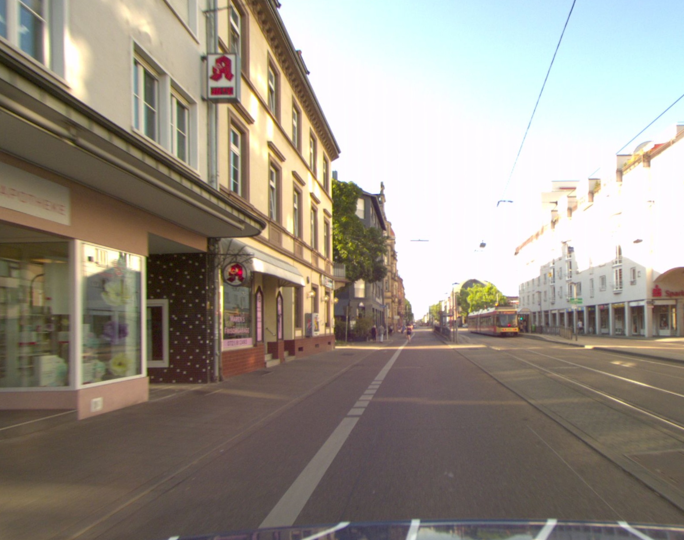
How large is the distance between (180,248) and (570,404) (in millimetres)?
8732

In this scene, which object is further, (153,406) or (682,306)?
(682,306)

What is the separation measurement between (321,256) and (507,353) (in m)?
11.5

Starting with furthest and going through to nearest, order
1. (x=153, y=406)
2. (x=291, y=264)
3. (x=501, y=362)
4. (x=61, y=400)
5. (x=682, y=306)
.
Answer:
(x=682, y=306), (x=291, y=264), (x=501, y=362), (x=153, y=406), (x=61, y=400)

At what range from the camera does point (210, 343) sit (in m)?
10.4

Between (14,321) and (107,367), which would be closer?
(14,321)

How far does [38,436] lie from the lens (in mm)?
5946

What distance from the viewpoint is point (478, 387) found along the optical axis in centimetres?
982

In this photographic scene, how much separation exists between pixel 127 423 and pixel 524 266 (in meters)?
76.4

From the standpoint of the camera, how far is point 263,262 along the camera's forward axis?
11.9 metres

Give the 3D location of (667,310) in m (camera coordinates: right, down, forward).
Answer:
(32.33, 3.79, 34.67)

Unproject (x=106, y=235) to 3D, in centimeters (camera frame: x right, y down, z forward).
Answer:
(-373, -51, 758)

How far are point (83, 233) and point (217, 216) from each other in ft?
6.50

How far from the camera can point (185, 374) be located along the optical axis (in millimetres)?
10209

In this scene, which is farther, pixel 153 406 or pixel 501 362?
pixel 501 362

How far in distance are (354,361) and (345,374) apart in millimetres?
4067

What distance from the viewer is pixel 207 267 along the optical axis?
1055 cm

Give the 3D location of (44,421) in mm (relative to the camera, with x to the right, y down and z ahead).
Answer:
(-4220, 2254, 6557)

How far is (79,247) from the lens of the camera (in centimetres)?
700

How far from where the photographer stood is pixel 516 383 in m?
9.93

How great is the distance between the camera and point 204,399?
9.00 metres

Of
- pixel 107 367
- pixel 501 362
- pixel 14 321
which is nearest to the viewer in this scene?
pixel 14 321

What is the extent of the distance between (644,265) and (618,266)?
8209 millimetres
